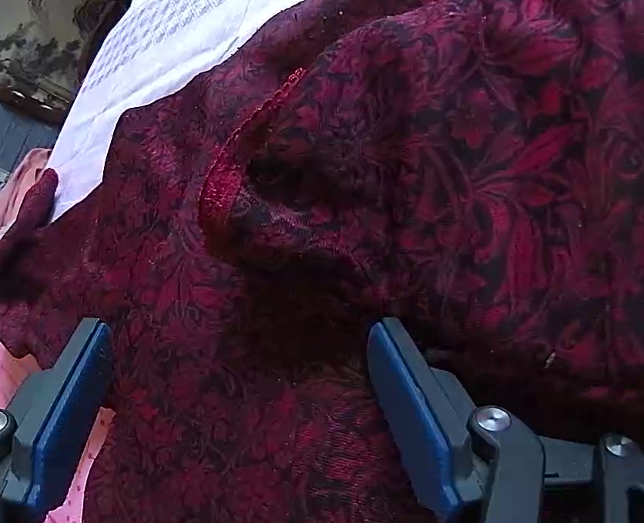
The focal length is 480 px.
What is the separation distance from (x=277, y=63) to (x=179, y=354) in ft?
0.430

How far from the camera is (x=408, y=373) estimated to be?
0.285 ft

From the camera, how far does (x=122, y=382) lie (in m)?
0.181

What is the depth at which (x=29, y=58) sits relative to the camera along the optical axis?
1.439 metres

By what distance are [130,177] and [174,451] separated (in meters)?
0.153

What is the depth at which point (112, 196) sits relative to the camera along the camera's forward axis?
242mm

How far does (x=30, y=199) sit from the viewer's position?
0.390 metres

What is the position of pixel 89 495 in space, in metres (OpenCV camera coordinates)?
(-0.099, 0.111, 0.179)

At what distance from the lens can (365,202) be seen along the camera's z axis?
0.421 ft

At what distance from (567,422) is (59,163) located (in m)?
0.531

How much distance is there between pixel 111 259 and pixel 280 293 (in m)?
0.119

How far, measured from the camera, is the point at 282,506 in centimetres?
11.7

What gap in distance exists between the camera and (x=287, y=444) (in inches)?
4.93

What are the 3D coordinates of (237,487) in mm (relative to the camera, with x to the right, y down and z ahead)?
(-22, 68, 129)

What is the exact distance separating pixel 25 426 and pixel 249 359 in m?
0.083

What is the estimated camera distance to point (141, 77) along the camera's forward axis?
0.376m

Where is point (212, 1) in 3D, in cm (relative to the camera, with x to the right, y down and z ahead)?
(-8.3, -20.9, 33.5)

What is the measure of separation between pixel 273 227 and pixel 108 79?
1.429 feet

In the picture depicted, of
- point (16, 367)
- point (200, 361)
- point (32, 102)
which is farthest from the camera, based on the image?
point (32, 102)

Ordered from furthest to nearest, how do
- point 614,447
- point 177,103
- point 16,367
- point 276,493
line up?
point 16,367 → point 177,103 → point 276,493 → point 614,447

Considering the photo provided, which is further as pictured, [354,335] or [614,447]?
[354,335]

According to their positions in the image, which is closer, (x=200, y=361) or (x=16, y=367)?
(x=200, y=361)

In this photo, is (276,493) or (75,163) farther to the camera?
(75,163)
